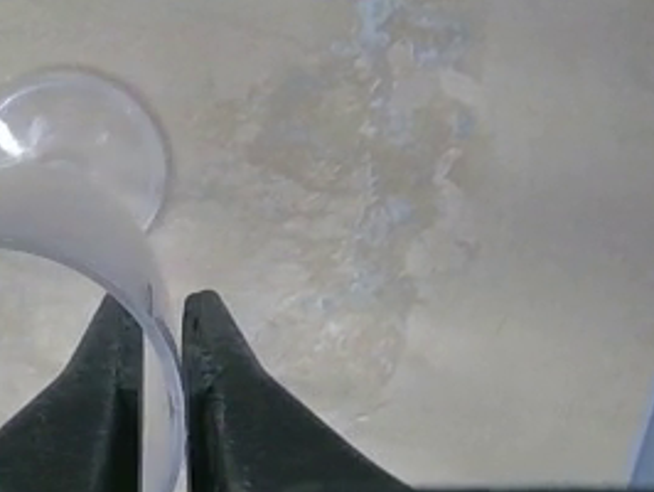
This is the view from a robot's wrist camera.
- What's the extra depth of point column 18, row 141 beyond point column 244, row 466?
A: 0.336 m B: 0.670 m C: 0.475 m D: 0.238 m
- D
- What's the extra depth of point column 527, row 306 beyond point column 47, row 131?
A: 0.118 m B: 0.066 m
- B
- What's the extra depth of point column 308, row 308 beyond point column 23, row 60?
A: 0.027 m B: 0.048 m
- B
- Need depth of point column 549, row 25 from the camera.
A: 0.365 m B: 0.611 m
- A
